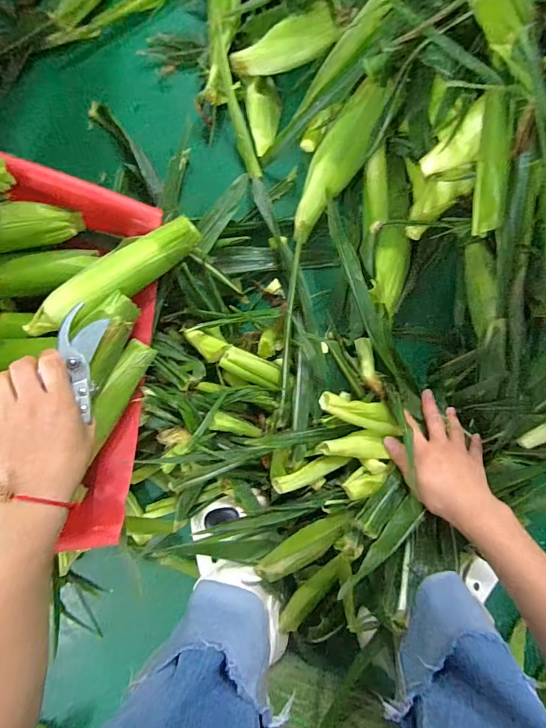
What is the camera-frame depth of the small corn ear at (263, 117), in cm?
54.1
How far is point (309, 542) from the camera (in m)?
0.456
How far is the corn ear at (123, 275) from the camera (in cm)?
43.3
